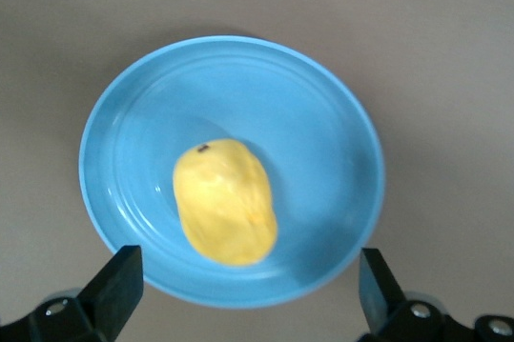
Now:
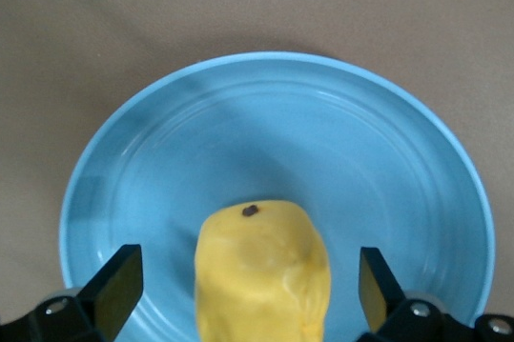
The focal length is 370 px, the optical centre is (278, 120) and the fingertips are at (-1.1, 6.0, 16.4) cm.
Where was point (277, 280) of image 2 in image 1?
[224, 188]
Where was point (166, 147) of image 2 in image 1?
[145, 113]
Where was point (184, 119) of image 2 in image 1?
[155, 91]
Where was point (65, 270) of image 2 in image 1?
[88, 208]
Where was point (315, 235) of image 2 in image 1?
[250, 158]
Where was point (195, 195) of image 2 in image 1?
[170, 145]
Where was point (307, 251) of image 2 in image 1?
[243, 168]
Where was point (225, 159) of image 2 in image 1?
[188, 117]
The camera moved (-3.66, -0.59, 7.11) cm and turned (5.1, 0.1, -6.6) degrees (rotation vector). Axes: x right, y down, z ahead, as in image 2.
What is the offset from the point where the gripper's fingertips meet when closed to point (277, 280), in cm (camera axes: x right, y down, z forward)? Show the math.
Match in image 1: (224, 188)
Lens distortion: small
Without the rotation = (224, 188) rotated by (-5.1, -0.1, 6.6) degrees = (213, 216)
Disparity in x = 213 - 277 = -64 px
Pixels from centre = 213 - 278 = -65 px
Depth = (focal length * move right - pixels from centre * move ahead) / disparity = (370 * (-3.66) - (-65) * 7.11) / (-64) = (-1354.2 - (-462.15)) / (-64) = -892.05 / (-64) = 13.9 cm
Right of the camera = (x - centre x) * depth / focal length = (277 - 278) * 13.9 / 370 = 0.0 cm
Down from the camera = (y - centre y) * depth / focal length = (280 - 120) * 13.9 / 370 = 6.0 cm
Offset = (right, down, depth) - fingertips = (0.0, 6.0, 13.9) - (-1.1, 6.0, 16.4) = (1.1, 0.0, -2.5) cm
Between the fingers? yes
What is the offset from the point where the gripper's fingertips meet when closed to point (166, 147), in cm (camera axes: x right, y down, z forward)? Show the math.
Match in image 1: (145, 113)
Lens distortion: small
Without the rotation = (145, 113) rotated by (-5.1, -0.1, 6.6) degrees = (144, 131)
Disparity in x = 144 - 166 = -22 px
Pixels from centre = 144 - 278 = -134 px
Depth = (focal length * move right - pixels from centre * move ahead) / disparity = (370 * (-3.66) - (-134) * 7.11) / (-22) = (-1354.2 - (-952.74)) / (-22) = -401.46 / (-22) = 18.2 cm
Right of the camera = (x - centre x) * depth / focal length = (166 - 278) * 18.2 / 370 = -5.5 cm
Down from the camera = (y - centre y) * depth / focal length = (147 - 120) * 18.2 / 370 = 1.3 cm
Offset = (right, down, depth) - fingertips = (-5.5, 1.3, 18.2) - (-1.1, 6.0, 16.4) = (-4.4, -4.7, 1.8) cm
Between the fingers? no
